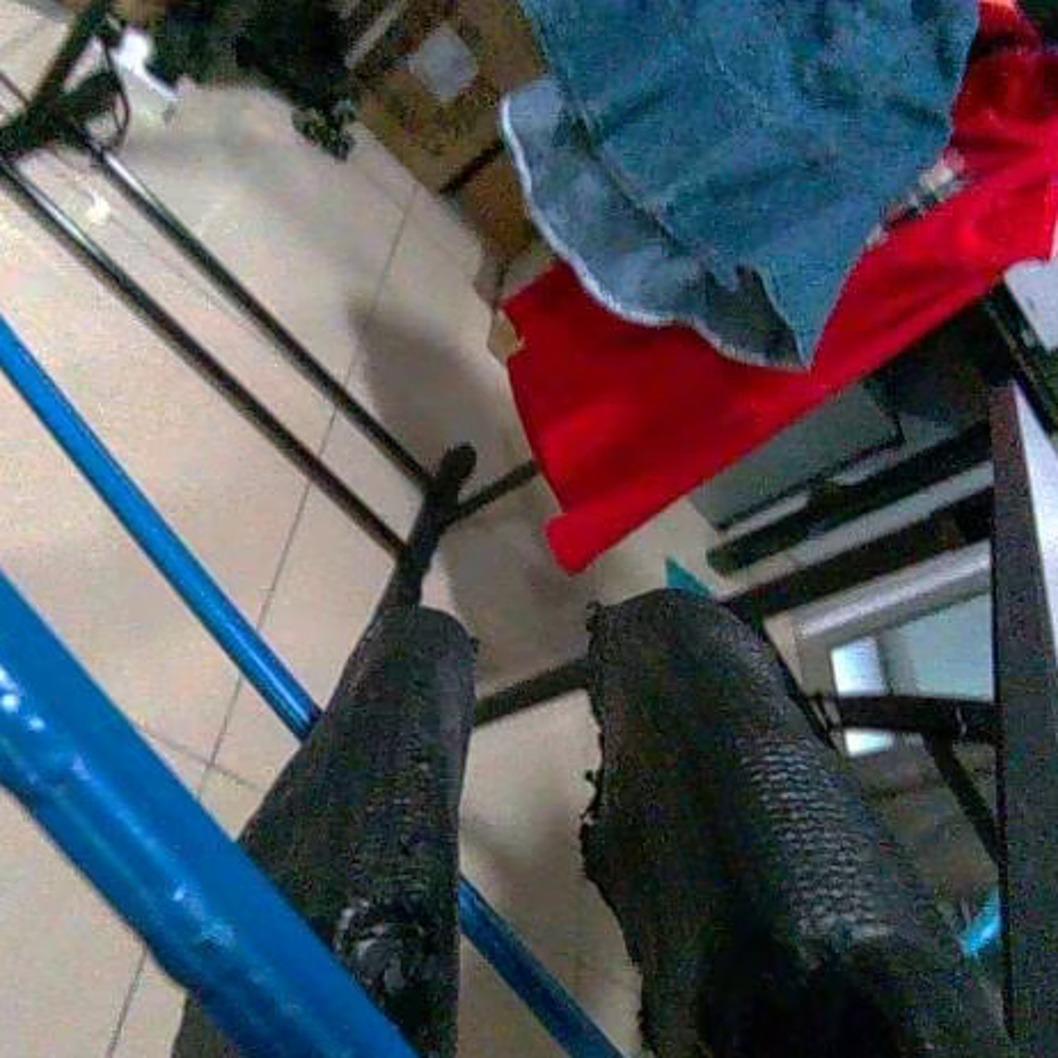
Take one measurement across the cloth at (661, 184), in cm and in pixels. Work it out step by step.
Physical span ≈ 32.9 cm
Edges: (525, 184), (910, 184)
Apparent span = 910 − 525 = 385 px
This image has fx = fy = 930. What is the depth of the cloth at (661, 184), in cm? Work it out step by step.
Distance = focal length × physical span ÷ apparent span = 930 × 32.9 ÷ 385 = 79.5 cm
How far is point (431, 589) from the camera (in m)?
1.14
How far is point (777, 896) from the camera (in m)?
0.06
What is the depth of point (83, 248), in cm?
96.2
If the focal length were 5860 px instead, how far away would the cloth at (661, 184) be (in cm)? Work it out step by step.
Distance = focal length × physical span ÷ apparent span = 5860 × 32.9 ÷ 385 = 500.8 cm
